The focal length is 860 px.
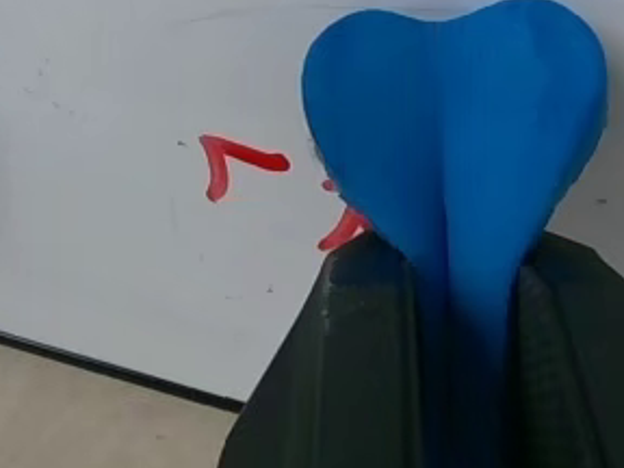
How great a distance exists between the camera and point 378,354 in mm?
69

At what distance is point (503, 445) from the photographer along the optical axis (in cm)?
8.3

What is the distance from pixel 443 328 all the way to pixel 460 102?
2.4cm

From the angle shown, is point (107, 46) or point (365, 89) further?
point (107, 46)

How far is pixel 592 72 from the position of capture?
0.086 metres

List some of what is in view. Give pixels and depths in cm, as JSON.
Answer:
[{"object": "blue eraser", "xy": [456, 133], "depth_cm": 9.0}, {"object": "red strokes", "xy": [226, 148], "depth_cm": 13.5}]

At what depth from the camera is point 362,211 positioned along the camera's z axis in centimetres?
8.8

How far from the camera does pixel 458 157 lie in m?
0.089

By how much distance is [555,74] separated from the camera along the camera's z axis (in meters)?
0.087

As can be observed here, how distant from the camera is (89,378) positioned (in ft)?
0.624

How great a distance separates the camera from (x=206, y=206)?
0.480 ft

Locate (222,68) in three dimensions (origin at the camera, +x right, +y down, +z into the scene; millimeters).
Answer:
(-13, -24, 123)

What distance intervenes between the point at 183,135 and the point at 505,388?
0.072 meters

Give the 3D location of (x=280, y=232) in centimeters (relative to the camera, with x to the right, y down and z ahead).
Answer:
(-0.5, 0.0, 14.5)

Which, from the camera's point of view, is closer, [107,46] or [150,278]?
[107,46]

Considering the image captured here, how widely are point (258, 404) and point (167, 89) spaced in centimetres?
7.1

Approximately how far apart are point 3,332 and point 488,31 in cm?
14.9

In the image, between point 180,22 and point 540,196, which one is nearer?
point 540,196
